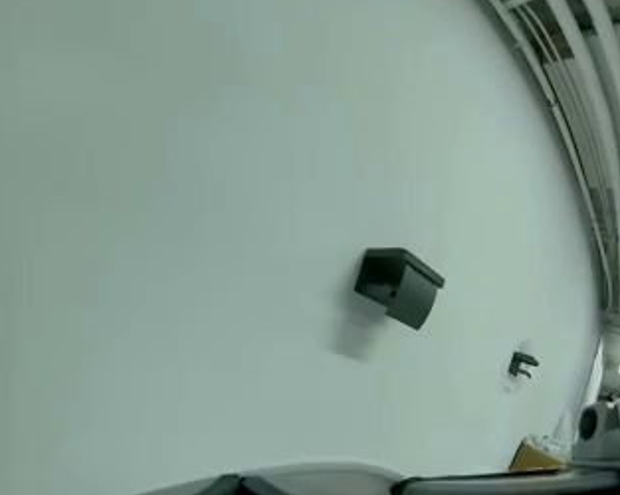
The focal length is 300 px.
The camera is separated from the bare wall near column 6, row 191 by 12 inches.
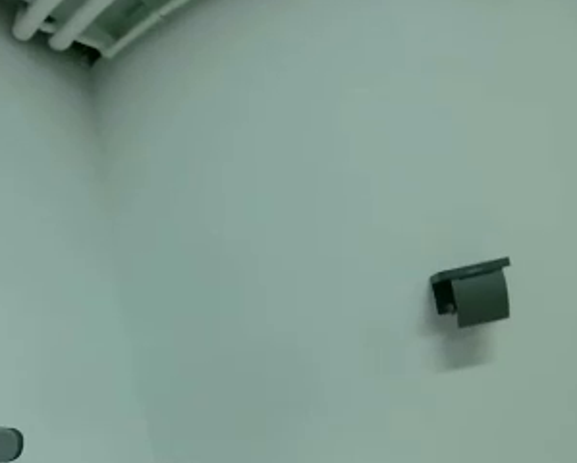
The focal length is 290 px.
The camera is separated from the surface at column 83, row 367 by 28 inches.
